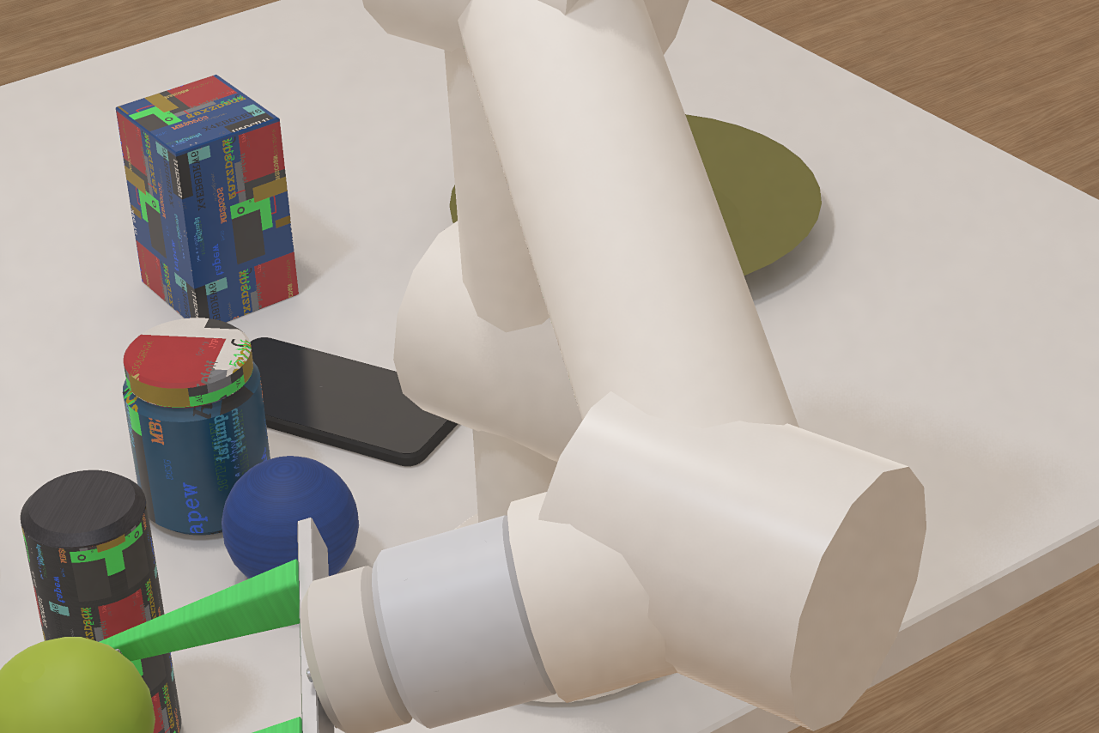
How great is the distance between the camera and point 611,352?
2.621ft

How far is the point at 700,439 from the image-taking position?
30.32 inches

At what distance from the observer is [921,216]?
1.418 meters

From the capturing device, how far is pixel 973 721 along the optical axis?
87.14 inches

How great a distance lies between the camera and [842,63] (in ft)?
11.204

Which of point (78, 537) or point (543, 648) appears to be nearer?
point (543, 648)

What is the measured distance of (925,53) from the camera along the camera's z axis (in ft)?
11.261

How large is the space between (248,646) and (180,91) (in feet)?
1.254

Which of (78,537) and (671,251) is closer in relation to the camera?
(671,251)

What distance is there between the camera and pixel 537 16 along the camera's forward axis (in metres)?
0.855

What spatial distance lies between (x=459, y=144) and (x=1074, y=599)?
1.568m

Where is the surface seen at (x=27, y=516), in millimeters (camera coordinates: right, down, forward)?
(-220, 63, 967)

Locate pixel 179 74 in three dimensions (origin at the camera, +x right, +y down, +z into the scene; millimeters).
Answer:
(-261, -207, 1620)

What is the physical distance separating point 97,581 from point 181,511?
0.192 m

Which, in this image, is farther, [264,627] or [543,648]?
[264,627]

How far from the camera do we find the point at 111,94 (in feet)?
5.237

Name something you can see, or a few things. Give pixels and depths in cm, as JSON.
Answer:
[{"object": "ball", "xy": [278, 509], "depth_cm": 109.0}, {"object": "box", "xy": [209, 199], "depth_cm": 129.5}]

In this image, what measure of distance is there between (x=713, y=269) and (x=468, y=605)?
148 mm
